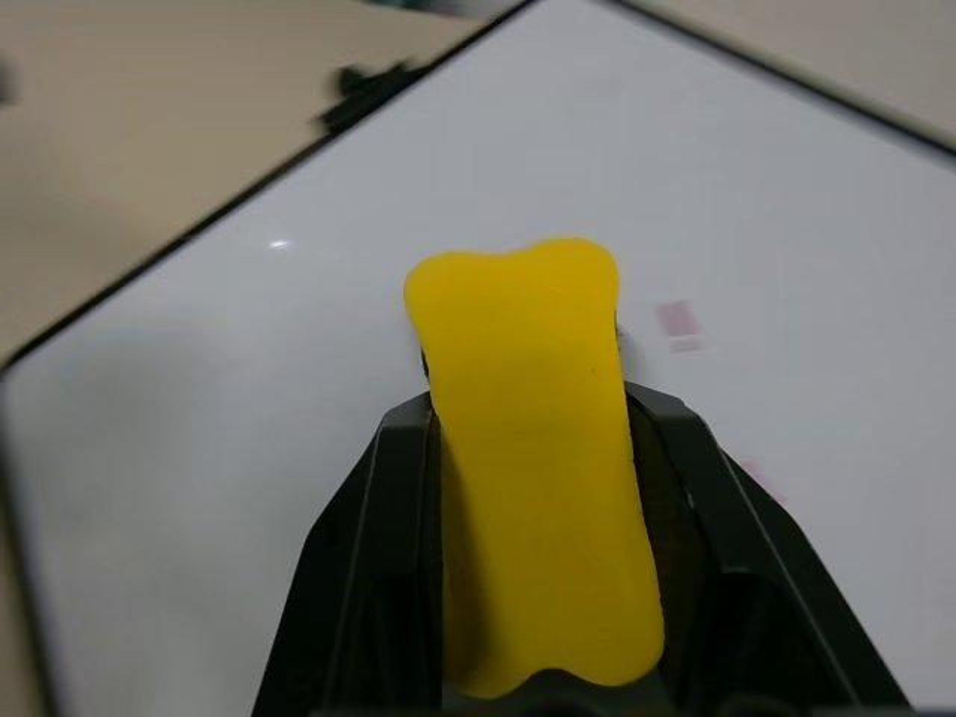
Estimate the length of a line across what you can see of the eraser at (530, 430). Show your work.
Physical size ≈ 6.2 cm
Opposite edges: (511, 253), (557, 667)
Apparent size = √((557 - 511)² + (667 - 253)²) = 417 px
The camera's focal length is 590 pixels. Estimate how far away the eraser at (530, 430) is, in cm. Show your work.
Depth = focal length · physical size / apparent size = 590 · 6.2 / 417 = 8.8 cm
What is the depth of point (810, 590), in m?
0.060
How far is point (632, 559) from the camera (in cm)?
7.9
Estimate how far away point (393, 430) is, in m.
0.085
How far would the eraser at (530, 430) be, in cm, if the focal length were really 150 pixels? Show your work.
Depth = focal length · physical size / apparent size = 150 · 6.2 / 417 = 2.2 cm
